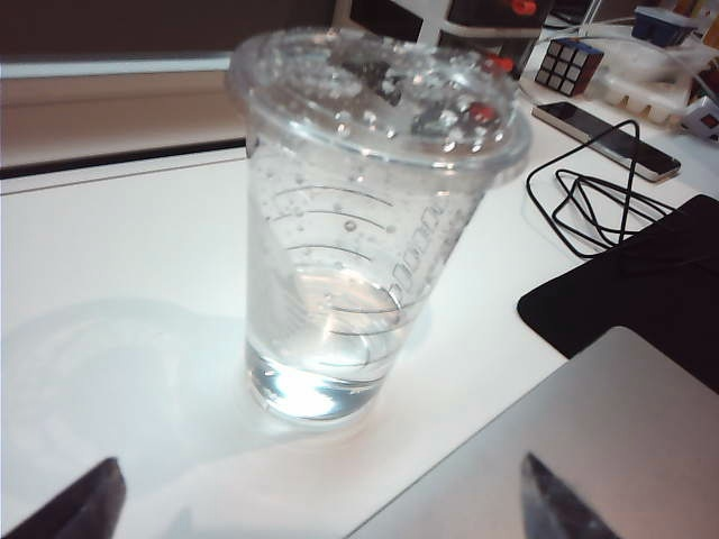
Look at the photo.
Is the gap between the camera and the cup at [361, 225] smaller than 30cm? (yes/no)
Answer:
Yes
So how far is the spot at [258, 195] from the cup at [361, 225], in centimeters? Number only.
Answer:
3.4
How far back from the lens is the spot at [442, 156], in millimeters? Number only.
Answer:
135
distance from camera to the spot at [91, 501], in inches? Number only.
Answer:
3.4
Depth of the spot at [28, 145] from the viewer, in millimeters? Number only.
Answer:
337
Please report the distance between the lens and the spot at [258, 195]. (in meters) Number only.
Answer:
0.155
